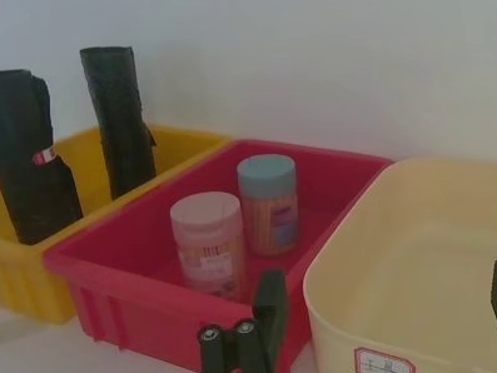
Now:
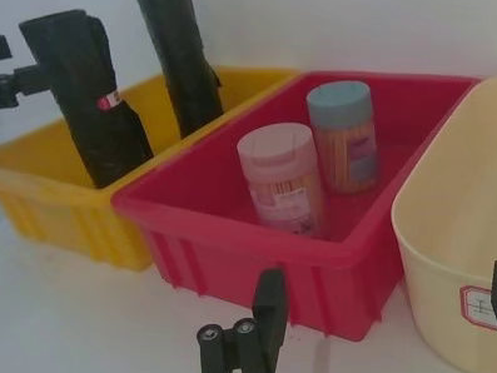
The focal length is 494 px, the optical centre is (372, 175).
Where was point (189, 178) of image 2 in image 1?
[119, 237]
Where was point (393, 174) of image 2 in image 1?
[312, 240]
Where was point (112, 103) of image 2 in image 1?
[46, 158]
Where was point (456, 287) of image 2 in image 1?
[351, 348]
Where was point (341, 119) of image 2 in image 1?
[267, 190]
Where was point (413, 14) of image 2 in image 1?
[338, 99]
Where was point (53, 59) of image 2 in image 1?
out of view
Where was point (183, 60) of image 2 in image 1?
[121, 122]
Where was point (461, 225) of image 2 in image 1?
[367, 290]
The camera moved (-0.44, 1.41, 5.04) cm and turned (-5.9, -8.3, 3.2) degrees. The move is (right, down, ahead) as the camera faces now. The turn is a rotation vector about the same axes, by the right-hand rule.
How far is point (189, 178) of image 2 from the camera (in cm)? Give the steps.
Match in image 1: (119, 237)
Lens distortion: small
Without the rotation = (119, 237) rotated by (5.9, 8.3, -3.2) degrees = (207, 195)
Disparity in x = 207 − 189 = 18 px
Pixels from centre = 207 − 372 = -165 px
Depth = (focal length × move right − pixels from centre × move ahead) ÷ disparity = (494 × (-0.44) − (-165) × 5.04) ÷ 18 = (-217.36 − (-831.6)) ÷ 18 = 614.24 ÷ 18 = 34.1 cm
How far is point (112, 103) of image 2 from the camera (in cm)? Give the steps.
Match in image 1: (46, 158)
Lens distortion: too large to triangulate
Estimated depth ≈ 38.6 cm
